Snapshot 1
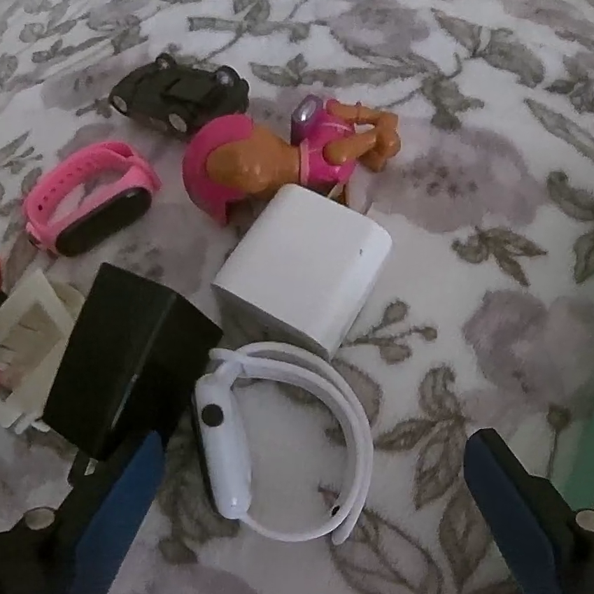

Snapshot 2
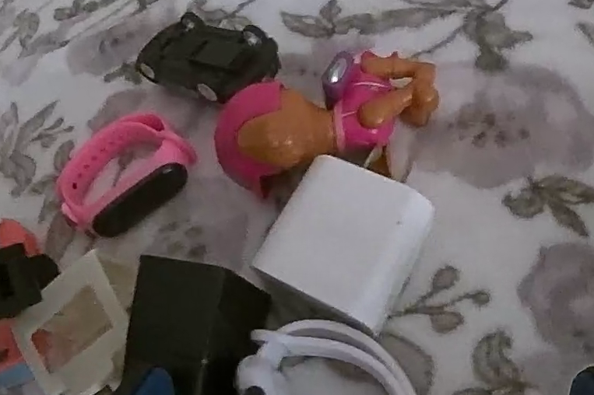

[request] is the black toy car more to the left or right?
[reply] Left
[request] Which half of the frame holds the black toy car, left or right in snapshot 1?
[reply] Left
